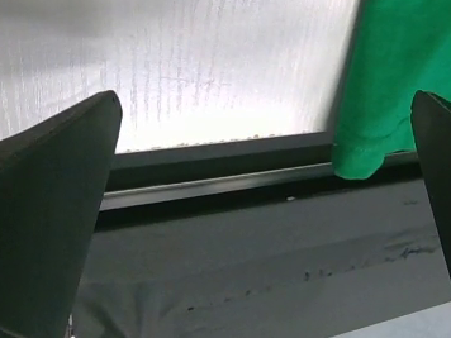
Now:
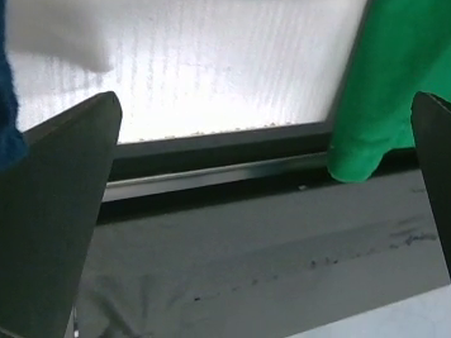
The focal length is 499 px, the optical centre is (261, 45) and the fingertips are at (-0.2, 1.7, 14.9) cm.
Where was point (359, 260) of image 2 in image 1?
[353, 272]
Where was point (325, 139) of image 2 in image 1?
[323, 149]
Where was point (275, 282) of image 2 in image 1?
[268, 294]
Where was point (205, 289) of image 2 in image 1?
[199, 299]
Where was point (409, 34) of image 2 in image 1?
[404, 31]
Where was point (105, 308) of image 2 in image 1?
[100, 315]
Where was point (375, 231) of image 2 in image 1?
[369, 243]
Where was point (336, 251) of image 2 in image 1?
[330, 263]
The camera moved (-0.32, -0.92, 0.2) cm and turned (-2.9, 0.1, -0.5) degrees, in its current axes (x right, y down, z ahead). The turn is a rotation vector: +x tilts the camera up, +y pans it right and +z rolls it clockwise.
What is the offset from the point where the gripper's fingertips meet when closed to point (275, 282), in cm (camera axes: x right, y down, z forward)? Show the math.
In image 1: (268, 294)
Lens distortion: small
With the camera's turn undone = (268, 294) rotated by (2.9, -0.1, 0.5) degrees = (265, 263)
Disparity in y = 263 - 282 = -19 px
Pixels from centre = 263 - 45 = 218 px
Depth = (focal length * move down - pixels from centre * move ahead) / disparity = (499 * (-0.92) - 218 * 0.2) / (-19) = (-459.08 - 43.6) / (-19) = -502.68 / (-19) = 26.5 cm
Right of the camera = (x - centre x) * depth / focal length = (275 - 261) * 26.5 / 499 = 0.7 cm
Down from the camera = (y - centre y) * depth / focal length = (282 - 45) * 26.5 / 499 = 12.6 cm
From the fingertips = (right, down, depth) - fingertips = (0.7, 12.6, 26.5) - (-0.2, 1.7, 14.9) = (0.9, 10.9, 11.6) cm
Between the fingers? no
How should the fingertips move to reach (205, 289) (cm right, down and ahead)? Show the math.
In image 1: (199, 299)
Lens distortion: small
With the camera's turn undone = (199, 299) rotated by (2.9, -0.1, 0.5) degrees = (198, 267)
Disparity in y = 267 - 289 = -22 px
Pixels from centre = 267 - 45 = 222 px
Depth = (focal length * move down - pixels from centre * move ahead) / disparity = (499 * (-0.92) - 222 * 0.2) / (-22) = (-459.08 - 44.4) / (-22) = -503.48 / (-22) = 22.9 cm
Right of the camera = (x - centre x) * depth / focal length = (205 - 261) * 22.9 / 499 = -2.6 cm
Down from the camera = (y - centre y) * depth / focal length = (289 - 45) * 22.9 / 499 = 11.2 cm
From the fingertips = (right, down, depth) - fingertips = (-2.6, 11.2, 22.9) - (-0.2, 1.7, 14.9) = (-2.4, 9.5, 8.0) cm
Between the fingers? no
